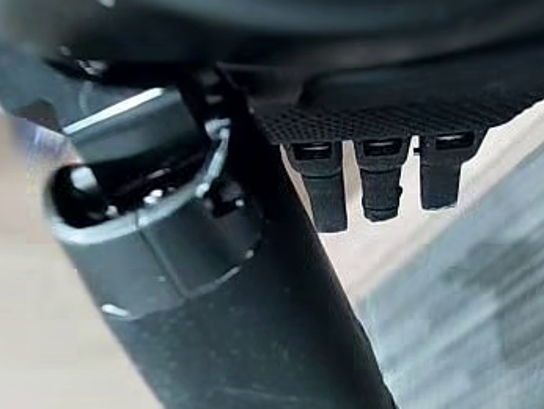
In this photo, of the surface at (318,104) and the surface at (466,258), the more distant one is the surface at (466,258).
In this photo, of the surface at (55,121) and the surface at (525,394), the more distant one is the surface at (525,394).
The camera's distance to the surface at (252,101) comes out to 7 cm.
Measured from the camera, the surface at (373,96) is 7 cm away.
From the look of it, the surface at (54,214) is 6 cm from the camera.
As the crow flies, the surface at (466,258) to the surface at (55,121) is 68 cm.
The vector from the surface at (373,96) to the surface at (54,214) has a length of 5 cm.
